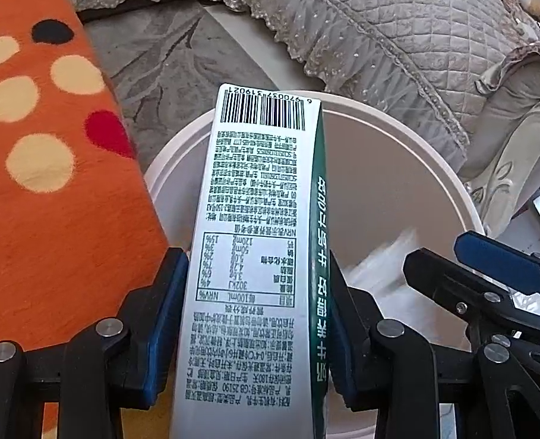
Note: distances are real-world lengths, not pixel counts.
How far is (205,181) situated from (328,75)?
2.408 ft

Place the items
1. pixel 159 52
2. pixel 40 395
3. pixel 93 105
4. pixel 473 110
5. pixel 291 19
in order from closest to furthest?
pixel 40 395, pixel 93 105, pixel 473 110, pixel 291 19, pixel 159 52

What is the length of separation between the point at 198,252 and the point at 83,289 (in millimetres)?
67

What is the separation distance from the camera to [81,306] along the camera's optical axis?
0.394 feet

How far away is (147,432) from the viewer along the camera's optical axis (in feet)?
0.34

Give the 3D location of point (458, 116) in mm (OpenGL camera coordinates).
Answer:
(309, 156, -522)

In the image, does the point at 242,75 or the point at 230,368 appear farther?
the point at 242,75

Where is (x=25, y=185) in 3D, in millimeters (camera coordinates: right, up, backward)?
(-106, 12, -134)

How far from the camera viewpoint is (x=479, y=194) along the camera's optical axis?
1.904ft

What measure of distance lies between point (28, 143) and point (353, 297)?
154mm

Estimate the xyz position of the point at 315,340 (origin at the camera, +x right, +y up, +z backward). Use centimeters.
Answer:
(1.1, -2.9, -8.4)

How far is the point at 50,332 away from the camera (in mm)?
112

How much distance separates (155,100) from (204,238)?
79.8 centimetres

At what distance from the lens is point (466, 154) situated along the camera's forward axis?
574 millimetres

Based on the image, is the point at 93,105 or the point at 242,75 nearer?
the point at 93,105

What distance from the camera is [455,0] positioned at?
0.52 metres

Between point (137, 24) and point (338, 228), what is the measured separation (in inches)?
33.97

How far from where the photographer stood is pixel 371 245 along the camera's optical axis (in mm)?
392

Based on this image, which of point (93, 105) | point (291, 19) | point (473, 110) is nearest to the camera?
point (93, 105)

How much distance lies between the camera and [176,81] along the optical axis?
82.9 cm

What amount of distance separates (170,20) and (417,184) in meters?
0.93

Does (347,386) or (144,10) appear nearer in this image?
(347,386)

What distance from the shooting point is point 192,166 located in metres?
0.27
